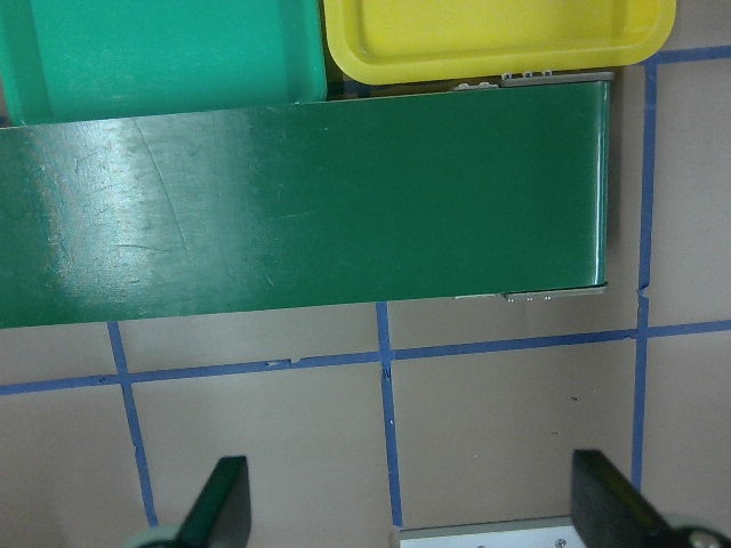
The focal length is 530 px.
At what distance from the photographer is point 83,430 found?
1.678ft

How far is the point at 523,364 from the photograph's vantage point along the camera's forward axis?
1.633 ft

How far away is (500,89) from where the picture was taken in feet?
1.219

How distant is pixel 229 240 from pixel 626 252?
34.2 centimetres

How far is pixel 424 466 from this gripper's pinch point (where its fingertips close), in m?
0.388

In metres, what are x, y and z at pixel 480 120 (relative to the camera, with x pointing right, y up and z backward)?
(0.080, 0.109, -0.377)

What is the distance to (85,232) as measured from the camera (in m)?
0.395

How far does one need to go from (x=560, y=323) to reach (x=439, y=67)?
0.823 feet

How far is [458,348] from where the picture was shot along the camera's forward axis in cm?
49.4

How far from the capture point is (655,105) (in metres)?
0.443

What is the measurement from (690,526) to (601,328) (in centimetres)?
24.6

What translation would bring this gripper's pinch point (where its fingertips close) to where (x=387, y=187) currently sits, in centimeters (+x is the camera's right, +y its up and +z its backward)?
(0.3, 12.1, -22.8)

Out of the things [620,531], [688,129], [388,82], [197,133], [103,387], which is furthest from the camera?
[103,387]

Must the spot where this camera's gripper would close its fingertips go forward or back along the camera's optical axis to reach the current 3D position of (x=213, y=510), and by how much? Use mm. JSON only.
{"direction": "back", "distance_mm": 44}

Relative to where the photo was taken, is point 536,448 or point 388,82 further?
point 536,448

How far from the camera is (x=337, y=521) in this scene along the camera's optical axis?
1.760ft

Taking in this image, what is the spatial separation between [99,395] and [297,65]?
1.158ft

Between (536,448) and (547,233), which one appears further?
(536,448)

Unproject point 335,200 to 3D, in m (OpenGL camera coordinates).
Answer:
(-0.024, 0.054, -0.390)

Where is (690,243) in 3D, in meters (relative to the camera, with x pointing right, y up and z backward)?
(0.287, 0.027, -0.471)

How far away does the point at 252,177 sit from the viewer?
1.264 feet

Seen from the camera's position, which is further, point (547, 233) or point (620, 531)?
point (547, 233)

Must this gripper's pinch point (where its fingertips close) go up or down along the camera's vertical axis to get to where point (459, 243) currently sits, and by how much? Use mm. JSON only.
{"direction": "up", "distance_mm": 80}

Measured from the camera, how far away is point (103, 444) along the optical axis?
515 millimetres

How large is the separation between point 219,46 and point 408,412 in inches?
14.29

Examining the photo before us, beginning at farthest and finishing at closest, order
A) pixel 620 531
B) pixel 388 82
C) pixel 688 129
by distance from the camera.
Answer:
pixel 688 129 → pixel 388 82 → pixel 620 531

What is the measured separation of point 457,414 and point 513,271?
17.6cm
